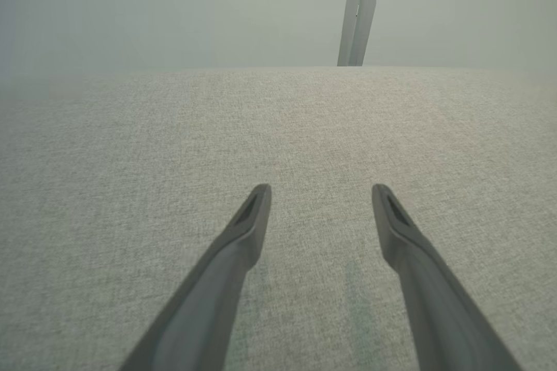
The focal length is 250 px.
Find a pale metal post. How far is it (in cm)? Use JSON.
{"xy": [356, 31], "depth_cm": 60.9}
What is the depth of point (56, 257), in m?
0.12
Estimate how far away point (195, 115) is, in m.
0.21
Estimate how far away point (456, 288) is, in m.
0.06
